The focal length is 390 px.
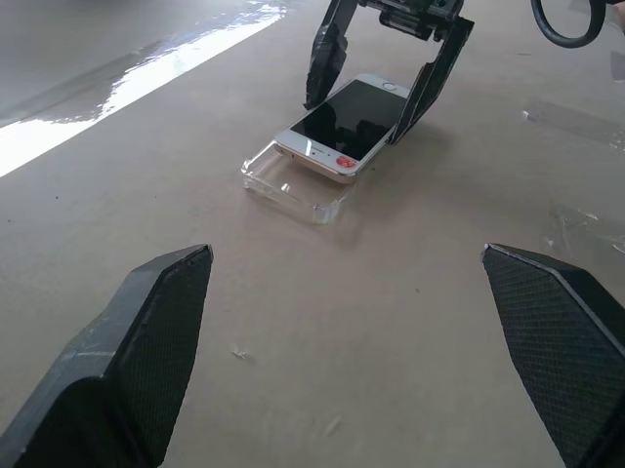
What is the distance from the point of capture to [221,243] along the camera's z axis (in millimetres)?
192

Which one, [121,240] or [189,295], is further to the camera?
[121,240]

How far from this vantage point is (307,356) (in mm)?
153

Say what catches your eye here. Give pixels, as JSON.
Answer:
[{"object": "clear plastic phone case", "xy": [294, 179]}]

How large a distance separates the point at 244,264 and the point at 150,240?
0.048 m

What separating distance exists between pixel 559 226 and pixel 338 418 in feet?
0.556

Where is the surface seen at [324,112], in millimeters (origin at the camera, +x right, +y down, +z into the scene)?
(8, -82, 257)

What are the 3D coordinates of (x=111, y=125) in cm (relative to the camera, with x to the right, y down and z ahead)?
(-13.0, -7.2, 24.7)

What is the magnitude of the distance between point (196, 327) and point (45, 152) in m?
0.196

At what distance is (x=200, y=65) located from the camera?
1.034ft

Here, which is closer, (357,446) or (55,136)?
(357,446)

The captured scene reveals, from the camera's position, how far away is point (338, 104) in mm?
264

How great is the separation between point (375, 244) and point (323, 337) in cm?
6.3

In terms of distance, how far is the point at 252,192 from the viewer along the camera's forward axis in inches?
8.63

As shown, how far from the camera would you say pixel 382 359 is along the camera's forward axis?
6.11 inches

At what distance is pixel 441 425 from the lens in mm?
137

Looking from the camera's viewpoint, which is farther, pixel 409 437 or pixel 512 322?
pixel 409 437

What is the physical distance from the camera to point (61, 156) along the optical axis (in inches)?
8.70
